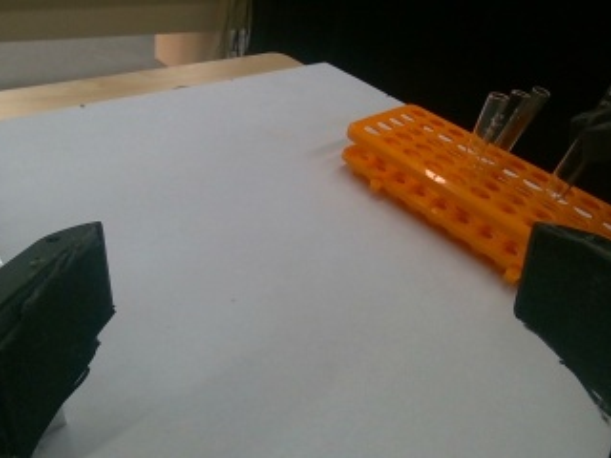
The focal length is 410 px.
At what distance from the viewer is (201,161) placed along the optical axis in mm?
378

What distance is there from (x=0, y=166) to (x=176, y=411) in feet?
0.817

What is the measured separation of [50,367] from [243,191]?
0.981ft

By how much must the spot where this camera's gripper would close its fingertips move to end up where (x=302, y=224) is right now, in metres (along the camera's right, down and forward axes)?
(-0.003, -0.010, 0.231)

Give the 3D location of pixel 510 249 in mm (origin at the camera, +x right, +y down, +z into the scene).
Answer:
(161, 16, 342)

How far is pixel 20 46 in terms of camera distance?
199.8cm

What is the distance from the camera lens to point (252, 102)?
1.647 ft

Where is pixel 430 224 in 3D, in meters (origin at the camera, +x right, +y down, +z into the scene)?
(0.112, -0.004, 0.388)

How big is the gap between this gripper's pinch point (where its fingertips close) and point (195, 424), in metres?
0.139

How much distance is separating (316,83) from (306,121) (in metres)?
0.129

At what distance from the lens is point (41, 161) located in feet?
1.057

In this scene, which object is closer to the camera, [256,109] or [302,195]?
[302,195]

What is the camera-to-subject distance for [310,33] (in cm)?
146.6

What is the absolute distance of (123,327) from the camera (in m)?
0.230

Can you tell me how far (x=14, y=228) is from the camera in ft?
0.863

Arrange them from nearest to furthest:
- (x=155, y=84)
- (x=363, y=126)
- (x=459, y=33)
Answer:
(x=363, y=126)
(x=155, y=84)
(x=459, y=33)

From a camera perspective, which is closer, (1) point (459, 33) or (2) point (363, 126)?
(2) point (363, 126)

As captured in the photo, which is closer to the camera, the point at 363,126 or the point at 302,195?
the point at 302,195

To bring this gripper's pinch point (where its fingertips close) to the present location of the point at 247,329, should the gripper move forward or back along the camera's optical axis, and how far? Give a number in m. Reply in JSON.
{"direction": "forward", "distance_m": 0.139}

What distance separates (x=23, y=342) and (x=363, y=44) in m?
1.444

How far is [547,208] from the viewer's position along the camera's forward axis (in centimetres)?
36.2

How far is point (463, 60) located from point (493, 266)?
94.4cm

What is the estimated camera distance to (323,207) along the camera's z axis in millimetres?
370

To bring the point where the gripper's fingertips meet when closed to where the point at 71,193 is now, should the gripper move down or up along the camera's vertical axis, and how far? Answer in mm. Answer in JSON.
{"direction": "up", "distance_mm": 34}

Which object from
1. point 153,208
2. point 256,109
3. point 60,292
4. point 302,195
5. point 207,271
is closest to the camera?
point 60,292

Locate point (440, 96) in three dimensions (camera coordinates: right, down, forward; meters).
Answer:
(0.378, -0.377, 1.207)

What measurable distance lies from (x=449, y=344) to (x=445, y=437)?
0.067 metres
